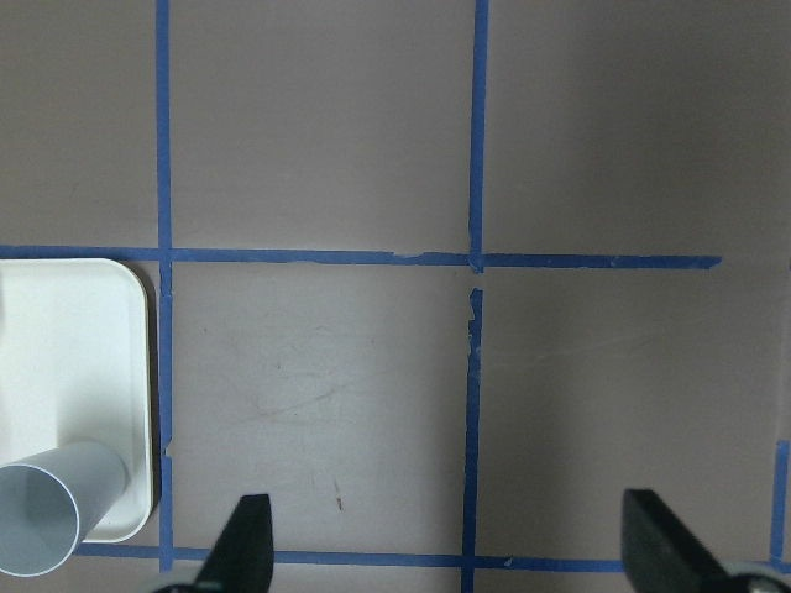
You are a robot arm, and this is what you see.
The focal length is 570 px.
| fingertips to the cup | 15.6 inches |
